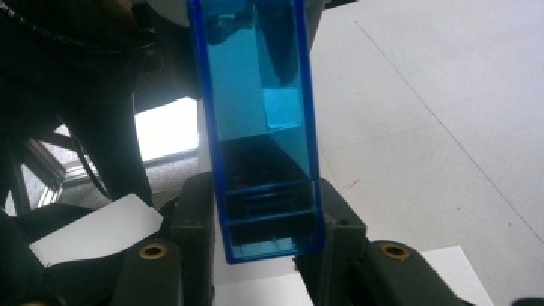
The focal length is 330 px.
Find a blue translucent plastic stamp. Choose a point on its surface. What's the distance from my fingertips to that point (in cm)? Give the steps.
Where the fingertips would meet: at (249, 199), depth ≈ 11.2 cm
Blue translucent plastic stamp: at (249, 32), depth ≈ 7.7 cm
Ahead = object depth − fingertip depth = 7.7 − 11.2 = -3.5 cm
Right of the fingertips ≈ -0.3 cm
Down from the fingertips ≈ -4.2 cm
Straight-line distance = √(ahead² + right² + down²) = √((-3.5)² + (-0.3)² + (-4.2)²) = 5.5 cm
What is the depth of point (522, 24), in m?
0.299
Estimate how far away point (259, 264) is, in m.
0.216
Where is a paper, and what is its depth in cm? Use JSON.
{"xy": [98, 235], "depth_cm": 28.6}
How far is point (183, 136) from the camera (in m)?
1.356
